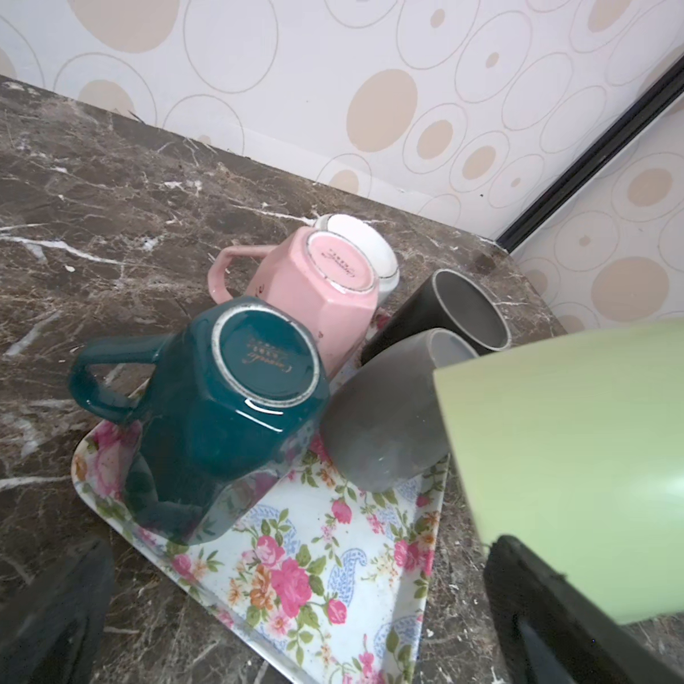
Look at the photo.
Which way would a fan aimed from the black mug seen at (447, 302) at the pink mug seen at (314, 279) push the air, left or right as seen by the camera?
left
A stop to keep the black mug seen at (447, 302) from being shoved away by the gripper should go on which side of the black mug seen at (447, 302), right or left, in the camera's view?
right
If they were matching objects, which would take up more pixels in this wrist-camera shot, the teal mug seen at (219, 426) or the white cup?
the teal mug
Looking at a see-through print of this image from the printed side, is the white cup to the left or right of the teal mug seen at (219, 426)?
right
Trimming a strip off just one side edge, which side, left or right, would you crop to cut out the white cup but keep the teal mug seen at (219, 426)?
right
